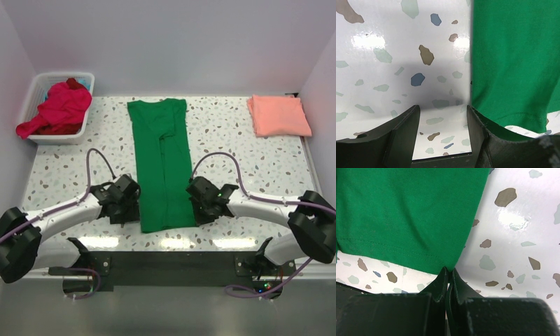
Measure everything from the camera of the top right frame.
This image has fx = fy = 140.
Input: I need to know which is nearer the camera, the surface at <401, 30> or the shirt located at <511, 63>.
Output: The surface at <401, 30>
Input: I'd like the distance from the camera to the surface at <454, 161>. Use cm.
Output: Around 21.7 centimeters
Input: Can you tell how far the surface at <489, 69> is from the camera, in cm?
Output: Around 14.0 centimeters
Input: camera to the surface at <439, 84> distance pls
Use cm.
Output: Around 14.1 centimeters
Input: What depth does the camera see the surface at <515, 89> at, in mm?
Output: Around 160 millimeters
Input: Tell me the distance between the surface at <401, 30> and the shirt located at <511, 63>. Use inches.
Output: Around 4.3 inches
